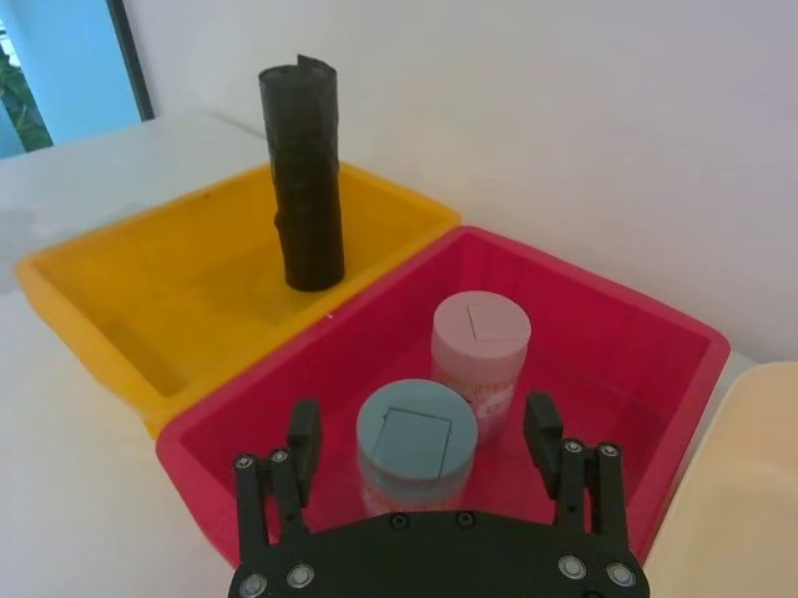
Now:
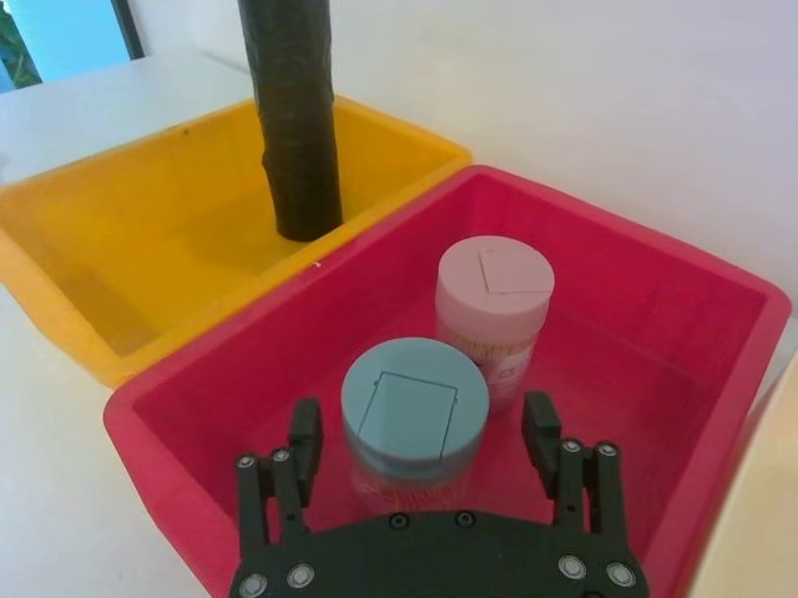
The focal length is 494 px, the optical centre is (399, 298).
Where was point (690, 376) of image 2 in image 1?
[653, 410]
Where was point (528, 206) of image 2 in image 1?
[508, 262]
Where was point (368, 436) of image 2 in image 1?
[379, 461]
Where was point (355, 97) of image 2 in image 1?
[356, 163]
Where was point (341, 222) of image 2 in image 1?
[344, 274]
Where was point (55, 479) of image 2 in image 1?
[96, 508]
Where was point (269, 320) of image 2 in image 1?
[290, 365]
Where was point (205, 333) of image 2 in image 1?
[236, 376]
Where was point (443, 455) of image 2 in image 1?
[441, 475]
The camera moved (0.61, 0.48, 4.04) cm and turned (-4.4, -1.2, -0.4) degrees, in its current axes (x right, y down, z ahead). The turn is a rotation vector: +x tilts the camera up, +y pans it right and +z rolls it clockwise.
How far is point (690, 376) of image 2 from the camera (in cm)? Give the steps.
In image 1: (653, 410)
Lens distortion: small
With the camera's turn undone = (653, 410) rotated by (4.4, 1.2, 0.4) degrees = (662, 374)
Shift in x = 662 - 690 = -28 px
Pixels from centre = 662 - 399 = 263 px
Depth = (focal length * move right - pixels from centre * move ahead) / shift = (494 * 0.61 - 263 * 4.04) / (-28) = (301.34 - 1062.52) / (-28) = -761.18 / (-28) = 27.2 cm
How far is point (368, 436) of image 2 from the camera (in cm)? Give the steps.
In image 1: (379, 461)
Lens distortion: small
With the camera's turn undone = (379, 461) rotated by (4.4, 1.2, 0.4) degrees = (389, 420)
Shift in x = 389 - 368 = 21 px
Pixels from centre = 389 - 399 = -10 px
Depth = (focal length * move right - pixels from centre * move ahead) / shift = (494 * 0.61 - (-10) * 4.04) / 21 = (301.34 - (-40.4)) / 21 = 341.74 / 21 = 16.3 cm
